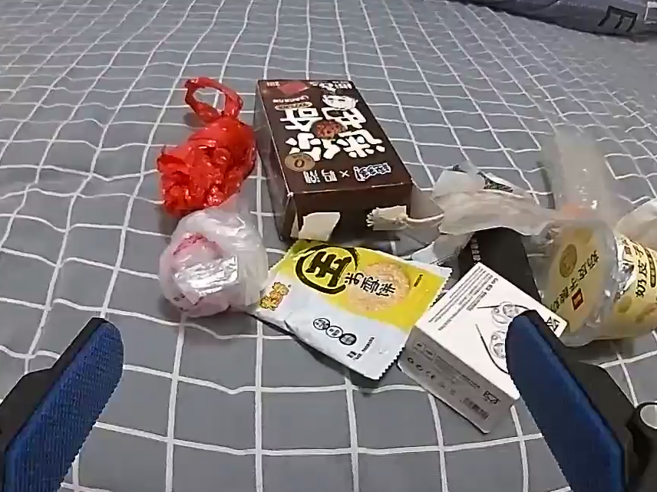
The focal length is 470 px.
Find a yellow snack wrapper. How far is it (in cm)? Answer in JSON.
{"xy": [356, 297], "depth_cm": 29.0}
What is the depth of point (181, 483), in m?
0.197
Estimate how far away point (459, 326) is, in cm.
23.9
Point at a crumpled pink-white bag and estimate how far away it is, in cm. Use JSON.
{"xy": [210, 267], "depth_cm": 25.3}
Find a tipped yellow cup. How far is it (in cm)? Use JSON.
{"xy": [617, 282], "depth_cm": 23.4}
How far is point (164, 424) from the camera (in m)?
0.216
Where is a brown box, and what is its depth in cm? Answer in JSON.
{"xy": [333, 159], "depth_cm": 33.9}
